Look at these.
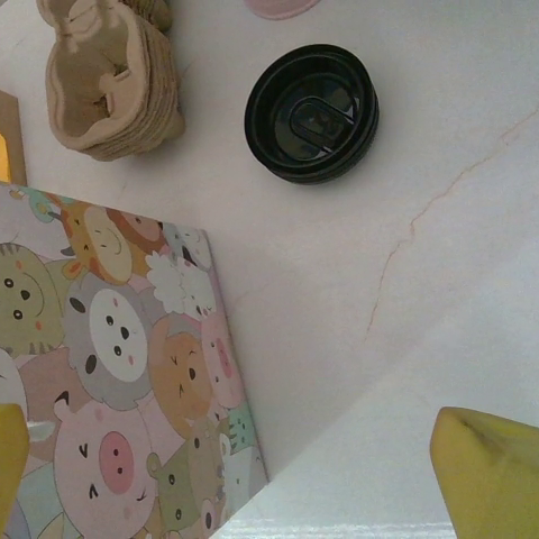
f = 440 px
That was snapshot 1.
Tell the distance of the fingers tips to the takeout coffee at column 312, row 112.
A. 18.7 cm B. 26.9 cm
B
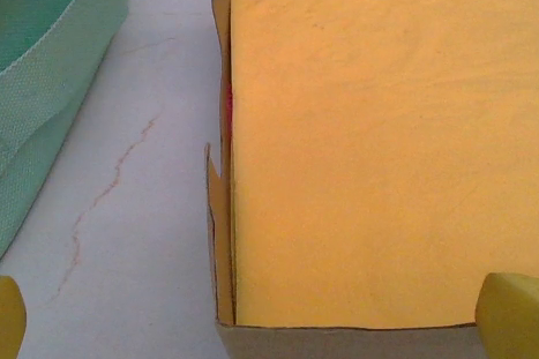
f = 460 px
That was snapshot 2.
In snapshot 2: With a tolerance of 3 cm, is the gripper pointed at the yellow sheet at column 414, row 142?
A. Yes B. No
B
